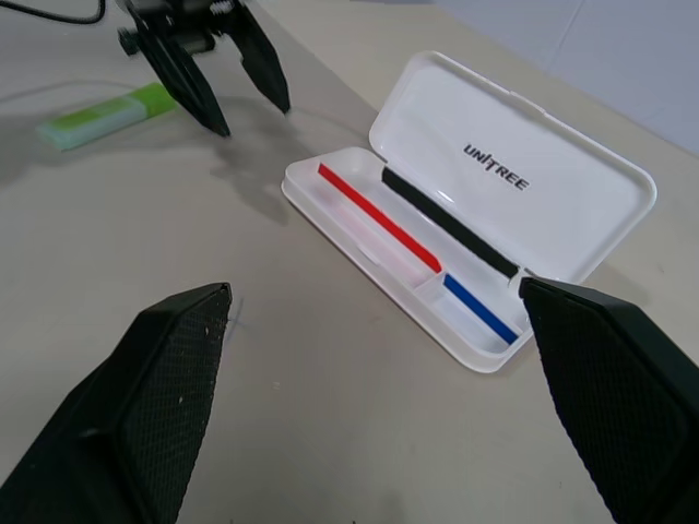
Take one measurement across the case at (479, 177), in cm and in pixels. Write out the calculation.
Physical size ≈ 15.0 cm
Edges: (378, 286), (543, 109)
Size in pixels = sqrt((543 - 378)^2 + (286 - 109)^2) = 242 px
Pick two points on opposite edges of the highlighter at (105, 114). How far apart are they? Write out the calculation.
Physical size ≈ 2.5 cm
Edges: (101, 102), (113, 132)
Size in pixels = sqrt((113 - 101)^2 + (132 - 102)^2) = 32 px
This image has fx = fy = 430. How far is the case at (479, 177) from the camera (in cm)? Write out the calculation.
Distance from the camera = focal length * physical size / size in pixels = 430 * 15.0 / 242 = 26.7 cm
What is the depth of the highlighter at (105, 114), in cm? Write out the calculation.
Distance from the camera = focal length * physical size / size in pixels = 430 * 2.5 / 32 = 33.6 cm
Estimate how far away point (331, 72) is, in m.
0.479
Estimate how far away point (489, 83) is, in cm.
28.5
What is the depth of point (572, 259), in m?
0.271
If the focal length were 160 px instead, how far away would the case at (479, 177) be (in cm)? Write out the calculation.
Distance from the camera = focal length * physical size / size in pixels = 160 * 15.0 / 242 = 9.9 cm
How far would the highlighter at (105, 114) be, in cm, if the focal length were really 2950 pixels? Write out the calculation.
Distance from the camera = focal length * physical size / size in pixels = 2950 * 2.5 / 32 = 230.5 cm
